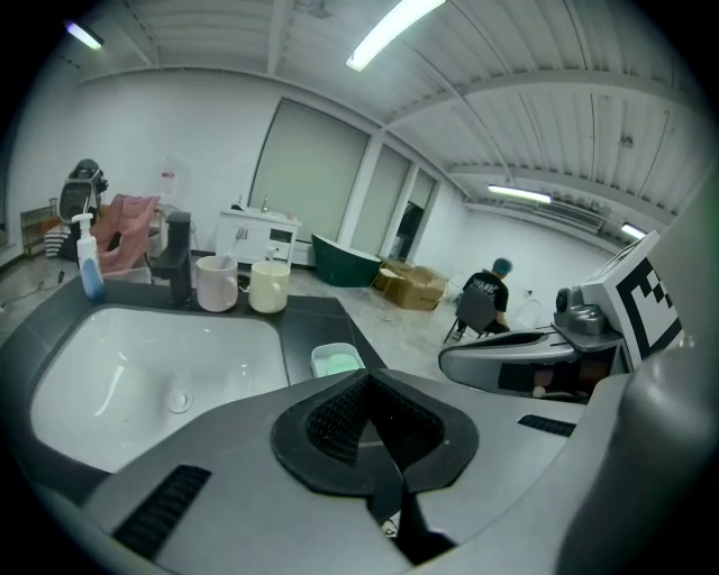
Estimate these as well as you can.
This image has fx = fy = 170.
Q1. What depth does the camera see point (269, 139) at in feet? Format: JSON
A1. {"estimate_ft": 5.9}

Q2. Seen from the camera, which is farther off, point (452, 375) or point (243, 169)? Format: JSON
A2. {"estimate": "point (243, 169)"}

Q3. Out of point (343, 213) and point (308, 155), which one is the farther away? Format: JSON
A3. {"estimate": "point (343, 213)"}

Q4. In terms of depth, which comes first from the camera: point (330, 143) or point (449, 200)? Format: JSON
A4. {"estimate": "point (330, 143)"}

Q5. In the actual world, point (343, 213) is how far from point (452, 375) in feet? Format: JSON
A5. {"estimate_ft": 10.2}

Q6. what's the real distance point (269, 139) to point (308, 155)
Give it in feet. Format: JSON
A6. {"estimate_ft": 2.1}

